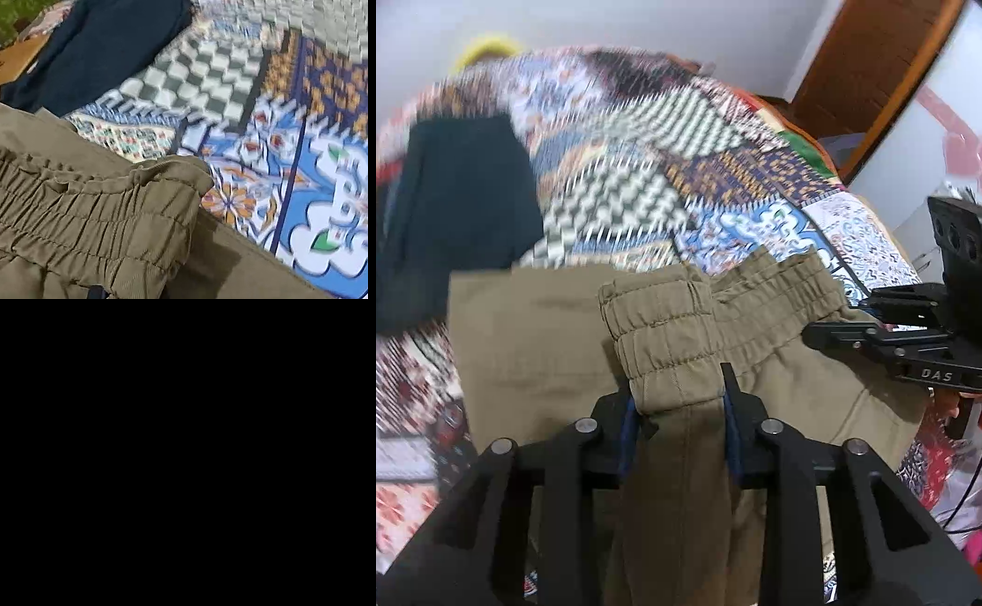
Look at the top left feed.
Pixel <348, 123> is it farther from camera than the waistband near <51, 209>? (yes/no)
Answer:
yes
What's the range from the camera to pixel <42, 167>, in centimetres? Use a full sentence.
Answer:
Pixel <42, 167> lies at roughly 15 centimetres from the camera.
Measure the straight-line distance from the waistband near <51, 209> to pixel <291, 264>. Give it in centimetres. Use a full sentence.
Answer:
The distance from the waistband near <51, 209> to pixel <291, 264> is 13 centimetres.
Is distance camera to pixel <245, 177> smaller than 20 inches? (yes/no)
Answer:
yes
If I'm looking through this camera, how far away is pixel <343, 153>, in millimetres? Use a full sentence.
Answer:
Pixel <343, 153> sits 212 millimetres from the camera.
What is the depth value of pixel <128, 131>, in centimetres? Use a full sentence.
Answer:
The range from the camera to pixel <128, 131> is 23 centimetres.
